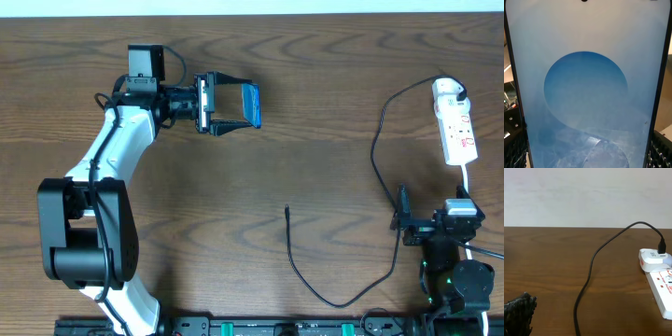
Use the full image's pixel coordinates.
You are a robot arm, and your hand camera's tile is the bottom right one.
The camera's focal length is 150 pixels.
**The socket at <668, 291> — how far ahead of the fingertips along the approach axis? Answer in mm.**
~162 mm

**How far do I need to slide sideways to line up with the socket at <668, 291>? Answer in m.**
0.124 m to the right

